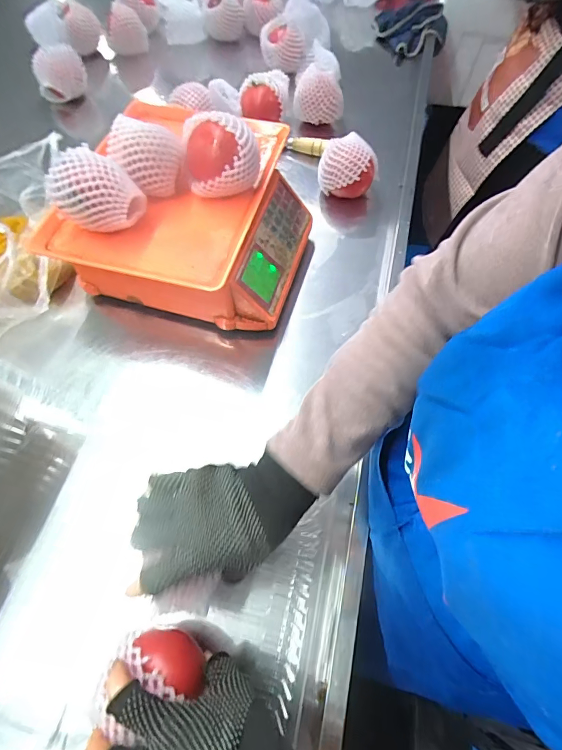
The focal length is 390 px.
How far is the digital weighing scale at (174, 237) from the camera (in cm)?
53.1
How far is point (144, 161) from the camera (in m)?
0.43
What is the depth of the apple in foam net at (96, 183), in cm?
43.2
